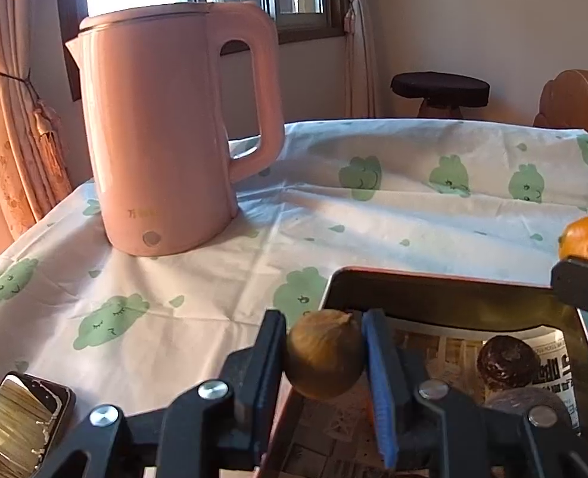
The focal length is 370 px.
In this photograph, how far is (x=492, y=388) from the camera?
162mm

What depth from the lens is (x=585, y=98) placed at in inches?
40.89

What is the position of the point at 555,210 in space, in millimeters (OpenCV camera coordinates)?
(278, -29, 315)

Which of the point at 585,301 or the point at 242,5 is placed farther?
the point at 242,5

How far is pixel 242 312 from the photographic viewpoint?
249 millimetres

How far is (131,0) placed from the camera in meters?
0.952

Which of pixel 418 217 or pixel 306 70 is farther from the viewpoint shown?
pixel 306 70

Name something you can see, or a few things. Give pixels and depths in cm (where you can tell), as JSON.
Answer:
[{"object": "brown fruit", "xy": [325, 354], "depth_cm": 9.9}, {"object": "pink kettle", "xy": [171, 124], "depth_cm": 27.5}, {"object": "tablecloth", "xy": [189, 291], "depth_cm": 27.3}, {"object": "box", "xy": [459, 289], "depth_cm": 19.6}, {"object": "phone", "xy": [9, 447]}]

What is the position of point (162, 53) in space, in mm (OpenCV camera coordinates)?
(-104, -141, 243)

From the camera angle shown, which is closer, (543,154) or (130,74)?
(130,74)

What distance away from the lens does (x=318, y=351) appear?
99 millimetres

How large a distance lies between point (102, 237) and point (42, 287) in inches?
3.51

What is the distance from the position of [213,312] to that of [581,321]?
23.5 centimetres

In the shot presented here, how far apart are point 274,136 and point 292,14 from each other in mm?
1762

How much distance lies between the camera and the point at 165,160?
28.5 centimetres

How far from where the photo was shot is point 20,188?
65.6 centimetres

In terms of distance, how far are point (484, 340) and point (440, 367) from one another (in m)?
0.038

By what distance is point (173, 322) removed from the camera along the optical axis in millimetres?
247
